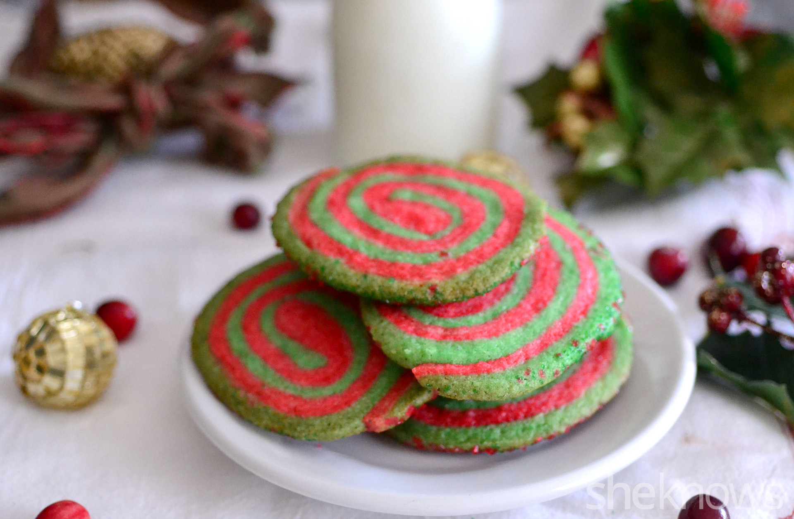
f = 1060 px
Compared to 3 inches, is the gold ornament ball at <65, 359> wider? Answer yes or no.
No.
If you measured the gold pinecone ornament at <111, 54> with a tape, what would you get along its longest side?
Roughly 2.1 inches.
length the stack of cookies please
Roughly 4.5 inches.
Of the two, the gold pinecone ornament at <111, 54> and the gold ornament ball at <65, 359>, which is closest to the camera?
The gold ornament ball.
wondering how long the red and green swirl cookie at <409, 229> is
Roughly 3.0 inches.
